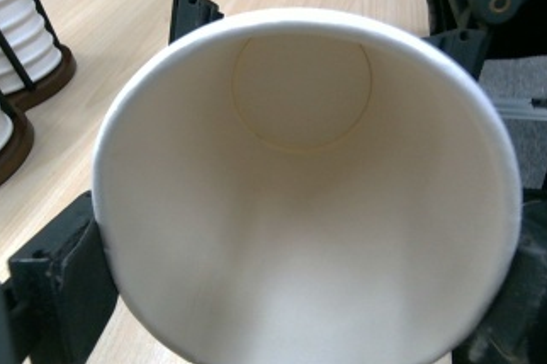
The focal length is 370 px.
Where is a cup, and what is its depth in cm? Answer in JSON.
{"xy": [308, 187], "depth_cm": 12.5}
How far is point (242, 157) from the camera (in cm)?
12.2
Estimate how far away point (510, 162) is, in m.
0.062
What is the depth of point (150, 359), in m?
0.156
